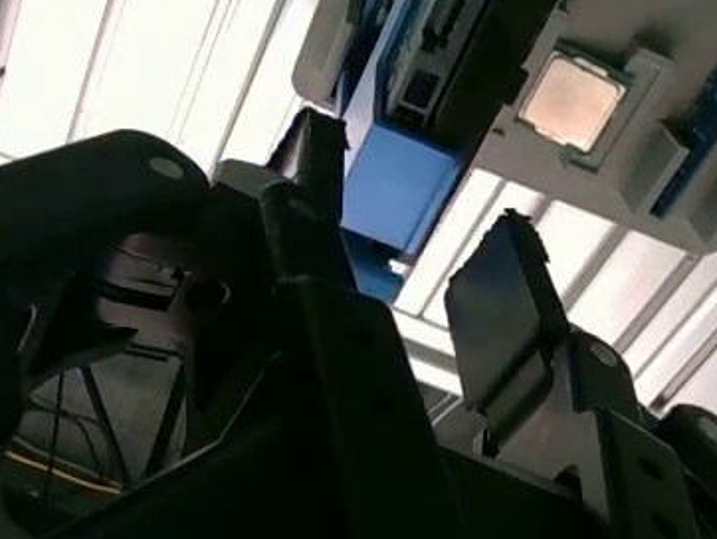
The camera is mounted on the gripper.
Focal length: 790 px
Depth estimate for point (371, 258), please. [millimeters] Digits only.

185

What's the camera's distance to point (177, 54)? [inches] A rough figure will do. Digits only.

13

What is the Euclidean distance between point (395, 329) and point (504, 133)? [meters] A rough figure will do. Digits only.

0.24

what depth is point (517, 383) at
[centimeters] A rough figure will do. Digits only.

12

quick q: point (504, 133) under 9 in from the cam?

no

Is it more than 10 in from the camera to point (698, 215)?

yes

